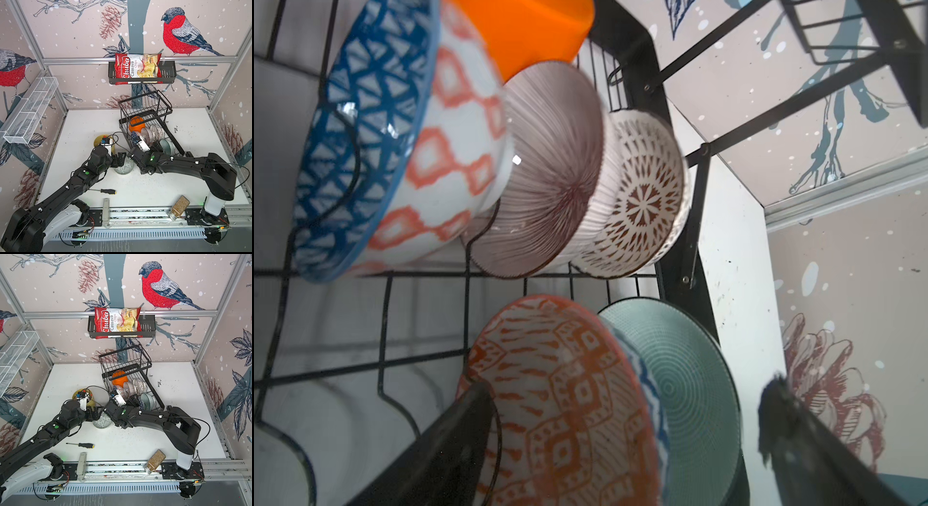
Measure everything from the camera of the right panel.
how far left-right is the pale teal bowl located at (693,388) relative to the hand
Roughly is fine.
4 centimetres right
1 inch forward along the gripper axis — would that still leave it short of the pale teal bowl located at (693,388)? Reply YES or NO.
YES
